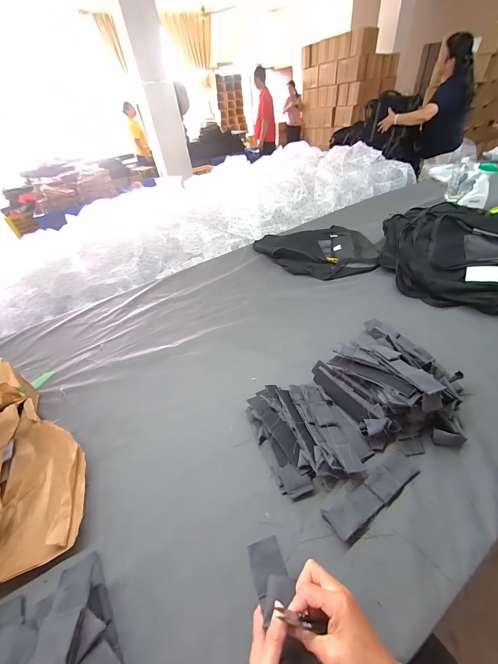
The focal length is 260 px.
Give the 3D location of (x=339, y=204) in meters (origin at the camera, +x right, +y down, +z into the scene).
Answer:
(0.622, -0.875, 1.753)

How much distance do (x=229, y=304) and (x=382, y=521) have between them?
0.75 metres

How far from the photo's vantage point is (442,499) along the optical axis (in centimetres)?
45.5

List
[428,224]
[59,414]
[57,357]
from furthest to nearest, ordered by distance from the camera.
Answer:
[428,224], [57,357], [59,414]

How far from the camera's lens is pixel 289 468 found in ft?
1.60

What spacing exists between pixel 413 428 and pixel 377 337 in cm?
22.2

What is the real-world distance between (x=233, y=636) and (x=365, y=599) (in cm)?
19.7

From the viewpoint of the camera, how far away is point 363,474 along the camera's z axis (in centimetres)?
47.2

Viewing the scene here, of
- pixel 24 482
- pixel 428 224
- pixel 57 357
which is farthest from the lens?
pixel 428 224

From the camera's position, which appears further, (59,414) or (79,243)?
(79,243)

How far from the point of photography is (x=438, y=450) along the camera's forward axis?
505 millimetres

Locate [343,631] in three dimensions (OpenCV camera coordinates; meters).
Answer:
(0.098, 0.311, 0.266)

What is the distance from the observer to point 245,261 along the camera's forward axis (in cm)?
124.5

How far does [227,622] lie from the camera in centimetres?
37.7

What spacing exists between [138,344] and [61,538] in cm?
49.4

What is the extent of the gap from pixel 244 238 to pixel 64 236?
1435 mm

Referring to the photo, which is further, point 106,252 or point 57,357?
point 106,252

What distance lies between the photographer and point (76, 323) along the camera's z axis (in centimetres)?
97.3

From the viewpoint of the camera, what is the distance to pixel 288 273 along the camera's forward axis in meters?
1.08

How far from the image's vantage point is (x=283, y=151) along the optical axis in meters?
2.32

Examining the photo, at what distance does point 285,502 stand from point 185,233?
56.02 inches

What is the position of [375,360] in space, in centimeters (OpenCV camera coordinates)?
(27.4, 6.2, 55.3)

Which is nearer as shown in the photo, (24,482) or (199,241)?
(24,482)
